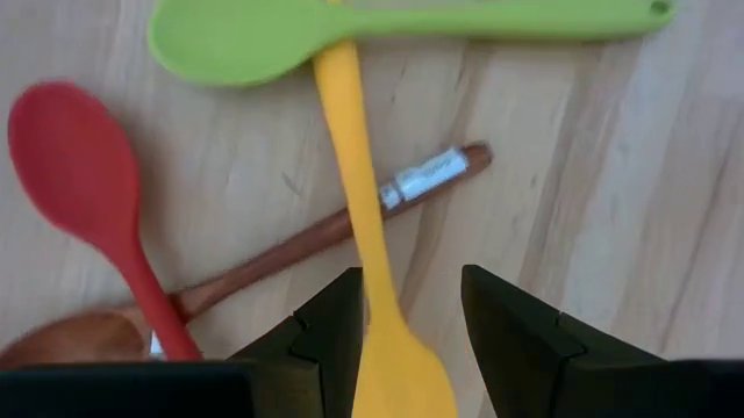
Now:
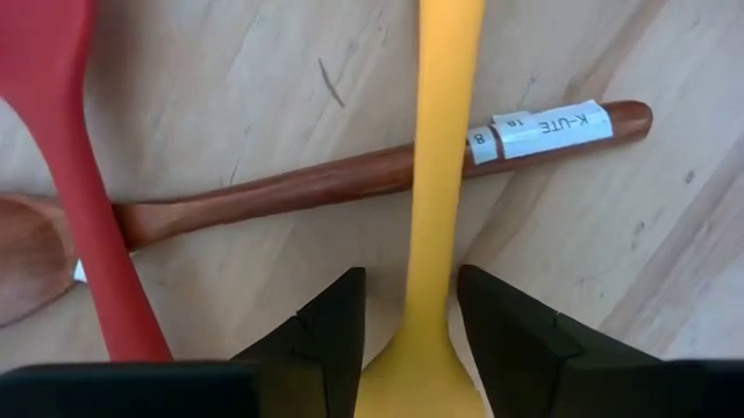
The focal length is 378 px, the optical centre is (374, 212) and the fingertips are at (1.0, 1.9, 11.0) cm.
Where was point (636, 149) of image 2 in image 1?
[494, 171]
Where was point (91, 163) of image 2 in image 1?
[152, 273]
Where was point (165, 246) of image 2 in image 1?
[207, 315]
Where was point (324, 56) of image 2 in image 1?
[284, 170]
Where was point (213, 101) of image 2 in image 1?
[219, 216]
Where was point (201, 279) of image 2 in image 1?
[236, 331]
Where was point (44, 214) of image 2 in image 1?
[125, 316]
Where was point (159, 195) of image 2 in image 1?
[196, 282]
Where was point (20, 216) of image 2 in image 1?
[108, 322]
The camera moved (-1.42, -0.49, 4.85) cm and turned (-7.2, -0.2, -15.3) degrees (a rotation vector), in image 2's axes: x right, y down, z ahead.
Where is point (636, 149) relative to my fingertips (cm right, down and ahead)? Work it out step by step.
Same point in image 1: (494, 171)
Lens distortion: small
Without the rotation = (494, 171) rotated by (7.2, 0.2, 15.3) degrees = (510, 157)
Disparity in x = 510 - 636 = -126 px
Pixels from centre = 510 - 374 = 136 px
Depth = (focal length * move right - pixels from centre * move ahead) / disparity = (378 * (-1.42) - 136 * 4.85) / (-126) = (-536.76 - 659.6) / (-126) = -1196.36 / (-126) = 9.5 cm
Right of the camera = (x - centre x) * depth / focal length = (636 - 374) * 9.5 / 378 = 6.6 cm
Down from the camera = (y - centre y) * depth / focal length = (149 - 212) * 9.5 / 378 = -1.6 cm
From the fingertips = (right, down, depth) - fingertips = (6.6, -1.6, 9.5) - (1.0, 1.9, 11.0) = (5.6, -3.5, -1.5) cm
Would closing now pinch that exact spot? no
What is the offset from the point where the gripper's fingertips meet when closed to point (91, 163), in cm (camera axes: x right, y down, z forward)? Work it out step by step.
Same point in image 1: (152, 273)
Lens distortion: small
Without the rotation = (152, 273) rotated by (7.2, 0.2, 15.3) degrees = (152, 165)
Disparity in x = 152 - 91 = 61 px
Pixels from centre = 152 - 374 = -222 px
Depth = (focal length * move right - pixels from centre * move ahead) / disparity = (378 * (-1.42) - (-222) * 4.85) / 61 = (-536.76 - (-1076.7)) / 61 = 539.94 / 61 = 8.9 cm
Right of the camera = (x - centre x) * depth / focal length = (91 - 374) * 8.9 / 378 = -6.7 cm
Down from the camera = (y - centre y) * depth / focal length = (163 - 212) * 8.9 / 378 = -1.2 cm
From the fingertips = (right, down, depth) - fingertips = (-6.7, -1.2, 8.9) - (1.0, 1.9, 11.0) = (-7.7, -3.1, -2.1) cm
Would closing now pinch that exact spot? no
